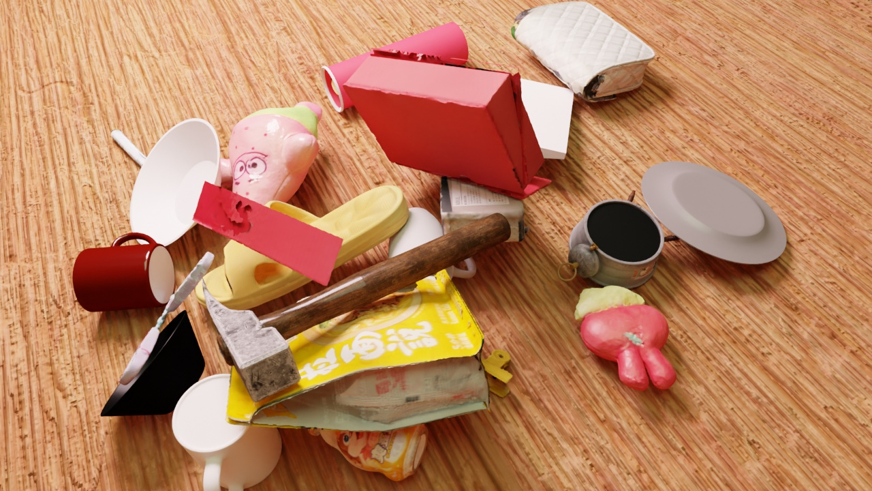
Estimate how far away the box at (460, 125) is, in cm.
77.3
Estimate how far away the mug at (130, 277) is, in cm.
72.5
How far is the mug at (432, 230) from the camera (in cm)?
72.9
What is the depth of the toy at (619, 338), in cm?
64.6
